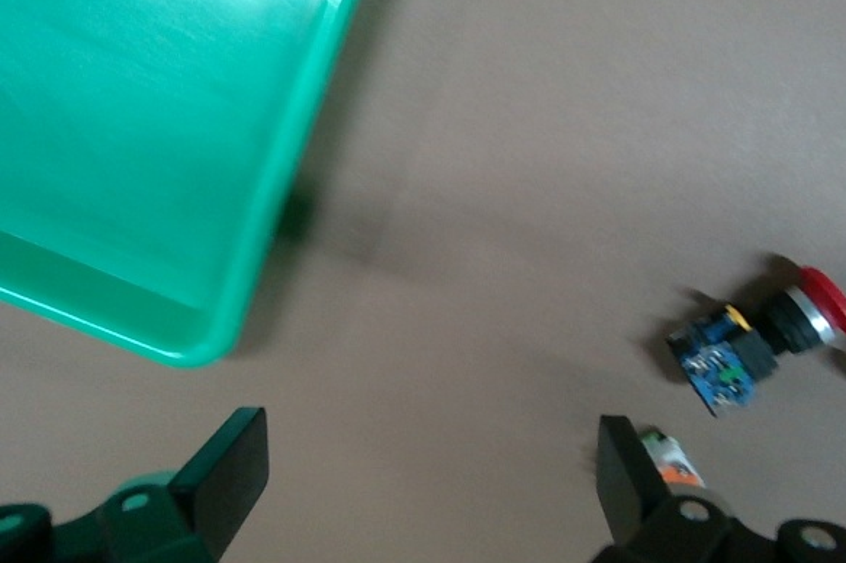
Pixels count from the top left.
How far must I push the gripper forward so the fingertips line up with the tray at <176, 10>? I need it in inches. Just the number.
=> 4
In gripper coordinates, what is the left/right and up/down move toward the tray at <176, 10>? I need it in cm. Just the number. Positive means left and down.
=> +12, -15
